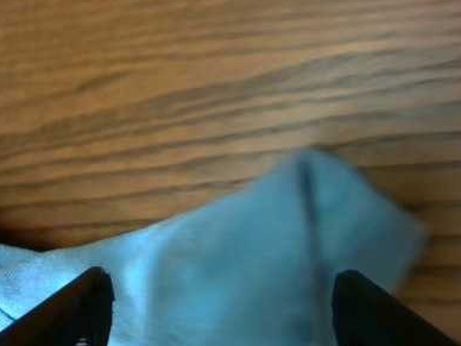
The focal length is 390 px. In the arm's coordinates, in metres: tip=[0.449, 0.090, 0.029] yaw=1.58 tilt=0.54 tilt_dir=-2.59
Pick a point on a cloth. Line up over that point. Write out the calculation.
Cloth: at (222, 274)
Going straight down, the gripper lands at: (250, 258)
Gap right in the picture ≈ -0.009 m
Gap up in the picture ≈ -0.006 m
Picture right, in the arm's axes = (cos(yaw), sin(yaw)) = (cos(1.58), sin(1.58)) = (-0.009, 1.000)
Picture up, in the arm's axes = (-sin(yaw), cos(yaw)) = (-1.000, -0.009)
Move = gap right × picture right + gap up × picture up = -0.009 × (-0.009, 1.000) + (-0.006) × (-1.000, -0.009) = (0.006, -0.009) m
Target = tip + move = (0.449, 0.090) + (0.006, -0.009) = (0.455, 0.081) m
Distance to move = √(0.006² + (-0.009)²) = 0.011 m
Already lined up (within 0.02 m)? 0.011 < 0.02, so yes
